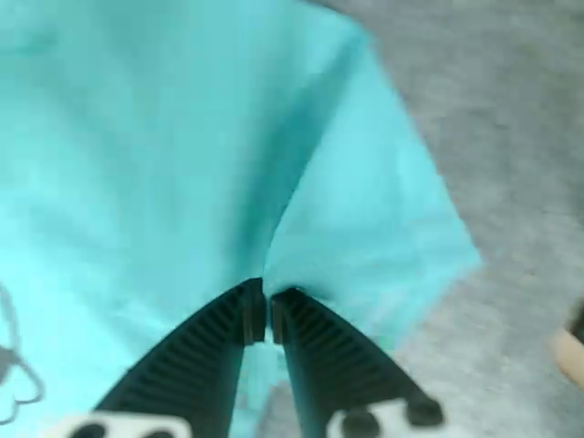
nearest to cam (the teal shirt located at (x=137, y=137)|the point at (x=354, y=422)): point at (x=354, y=422)
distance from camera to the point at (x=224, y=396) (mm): 91
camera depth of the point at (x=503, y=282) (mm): 158
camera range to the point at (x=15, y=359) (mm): 175
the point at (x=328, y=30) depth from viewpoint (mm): 123
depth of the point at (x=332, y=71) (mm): 124
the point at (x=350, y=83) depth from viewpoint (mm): 124
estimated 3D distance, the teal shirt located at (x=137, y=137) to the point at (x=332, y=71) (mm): 67
